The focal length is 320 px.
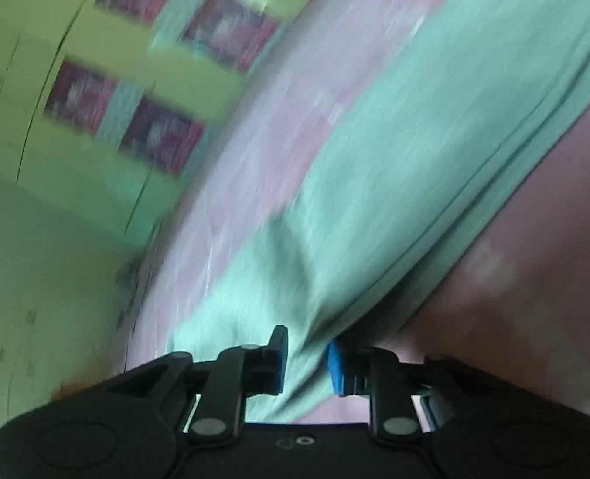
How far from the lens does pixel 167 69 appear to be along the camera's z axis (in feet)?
5.143

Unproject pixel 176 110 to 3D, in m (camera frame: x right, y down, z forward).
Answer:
(-0.692, -0.755, 1.707)

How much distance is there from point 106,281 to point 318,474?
6.281 ft

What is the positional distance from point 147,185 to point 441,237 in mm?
2049

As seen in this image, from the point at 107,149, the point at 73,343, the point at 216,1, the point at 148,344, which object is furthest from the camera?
the point at 107,149

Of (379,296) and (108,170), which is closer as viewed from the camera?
(379,296)

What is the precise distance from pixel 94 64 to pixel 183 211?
1266 mm

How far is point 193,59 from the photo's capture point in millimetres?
1572

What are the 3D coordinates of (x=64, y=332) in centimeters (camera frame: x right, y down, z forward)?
(-108.2, 40.9, 119.3)

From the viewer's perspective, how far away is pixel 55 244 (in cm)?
156.4

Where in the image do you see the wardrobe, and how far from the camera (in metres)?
(130, 84), 1.552 metres

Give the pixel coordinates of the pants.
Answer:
(422, 170)

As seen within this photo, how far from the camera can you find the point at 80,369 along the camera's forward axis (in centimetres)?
111.4

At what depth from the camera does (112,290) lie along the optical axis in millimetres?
1588

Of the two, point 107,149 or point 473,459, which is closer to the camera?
point 473,459

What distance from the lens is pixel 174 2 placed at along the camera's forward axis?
1360 mm

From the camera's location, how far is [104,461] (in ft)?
0.130

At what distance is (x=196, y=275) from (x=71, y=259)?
150.7cm

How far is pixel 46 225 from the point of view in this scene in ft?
5.279
